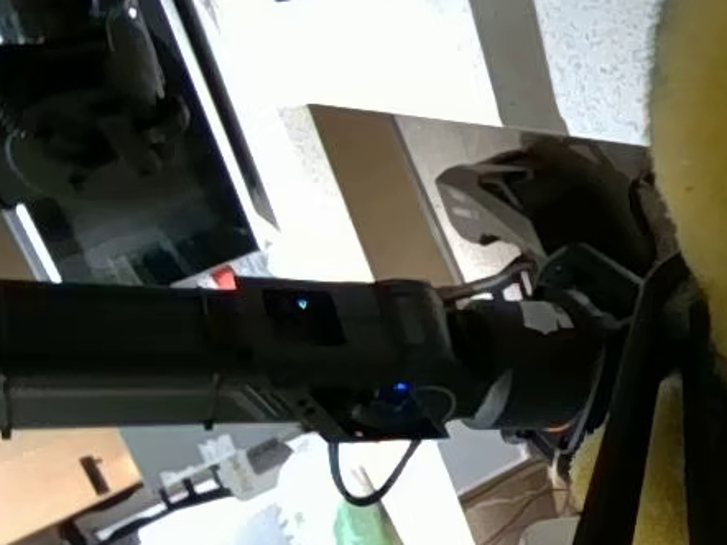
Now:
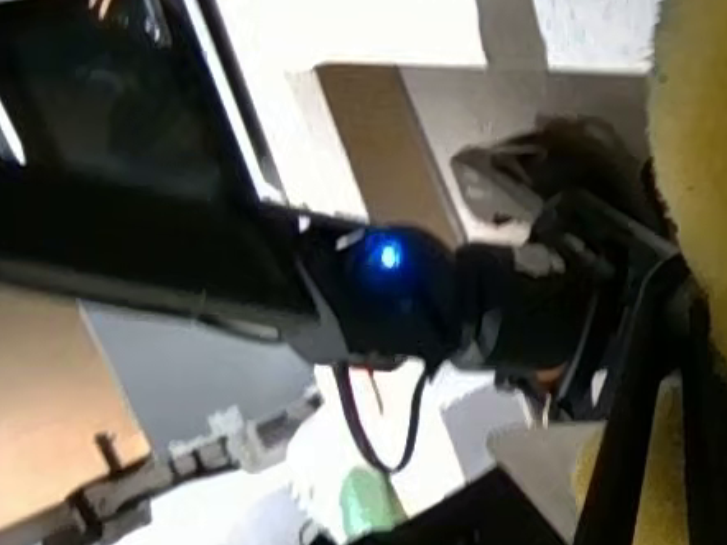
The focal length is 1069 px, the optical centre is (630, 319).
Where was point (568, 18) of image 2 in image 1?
[581, 90]
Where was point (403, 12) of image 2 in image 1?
[404, 66]
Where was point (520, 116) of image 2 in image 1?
[505, 134]
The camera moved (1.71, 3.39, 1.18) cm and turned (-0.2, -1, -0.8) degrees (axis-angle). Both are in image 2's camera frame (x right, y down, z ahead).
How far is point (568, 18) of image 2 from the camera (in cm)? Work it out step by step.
Same point in image 1: (581, 90)
Lens distortion: small
Without the rotation = (581, 90) rotated by (0.2, 1, 0.8) degrees = (603, 86)
Shift in y = 86 − 18 = 68 px
Pixels from centre = 86 − 319 = -233 px
Depth = (focal length × move down − pixels from centre × move ahead) / shift = (1069 × 3.39 − (-233) × 1.18) / 68 = (3623.91 − (-274.94)) / 68 = 3898.85 / 68 = 57.3 cm
